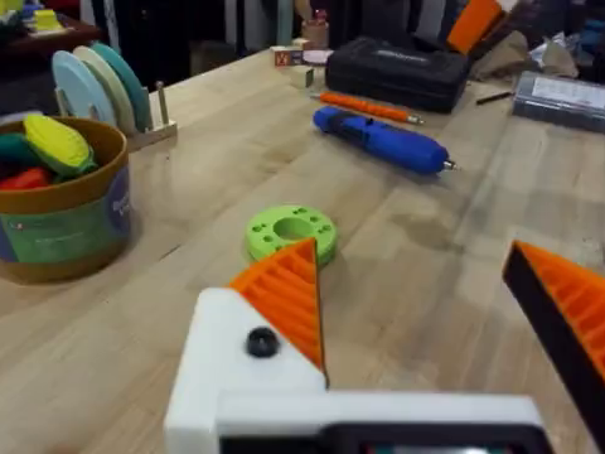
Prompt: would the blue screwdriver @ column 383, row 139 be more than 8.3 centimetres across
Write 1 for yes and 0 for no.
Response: 0

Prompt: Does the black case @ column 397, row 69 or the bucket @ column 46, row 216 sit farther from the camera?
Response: The black case.

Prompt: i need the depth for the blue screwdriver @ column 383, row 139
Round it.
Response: Approx. 60 centimetres.

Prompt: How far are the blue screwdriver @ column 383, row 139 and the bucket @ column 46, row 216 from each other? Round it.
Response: Approx. 40 centimetres.

